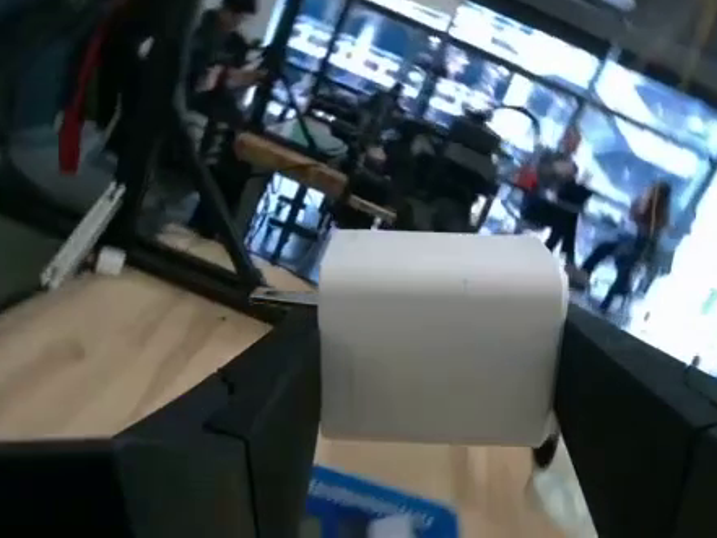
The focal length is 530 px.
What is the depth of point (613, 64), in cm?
357.3
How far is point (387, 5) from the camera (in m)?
3.55
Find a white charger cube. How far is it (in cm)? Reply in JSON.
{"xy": [441, 303], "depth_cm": 9.3}
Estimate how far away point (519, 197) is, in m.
3.79
